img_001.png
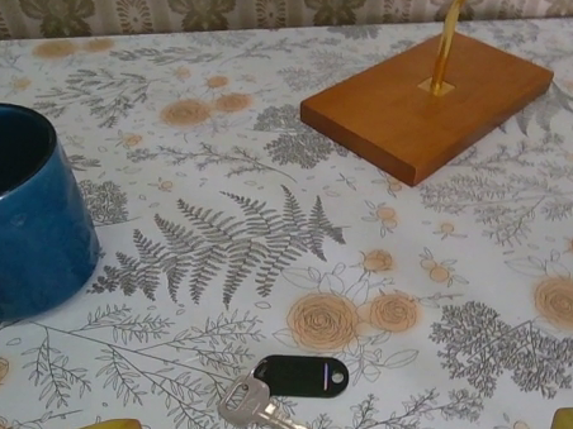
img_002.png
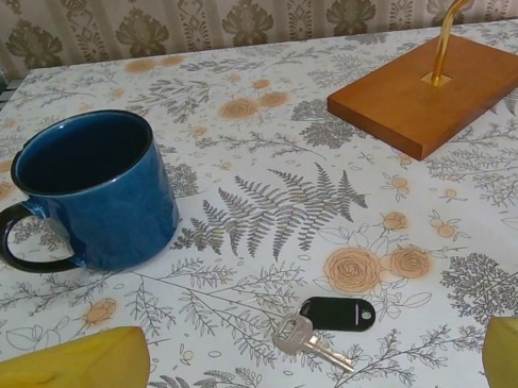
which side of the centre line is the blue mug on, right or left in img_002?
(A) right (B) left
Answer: B
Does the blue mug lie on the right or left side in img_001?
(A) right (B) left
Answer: B
